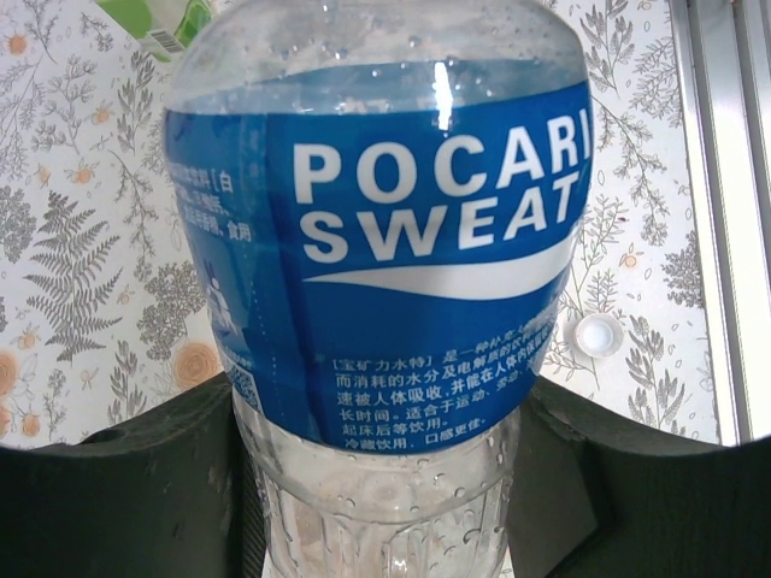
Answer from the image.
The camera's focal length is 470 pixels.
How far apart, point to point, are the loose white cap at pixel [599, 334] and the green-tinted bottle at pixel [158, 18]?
About 39.0 cm
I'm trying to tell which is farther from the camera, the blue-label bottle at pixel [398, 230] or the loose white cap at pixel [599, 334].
The loose white cap
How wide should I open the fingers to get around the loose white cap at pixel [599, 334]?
About 3.2 cm
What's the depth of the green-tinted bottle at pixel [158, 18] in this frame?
About 34.4 cm
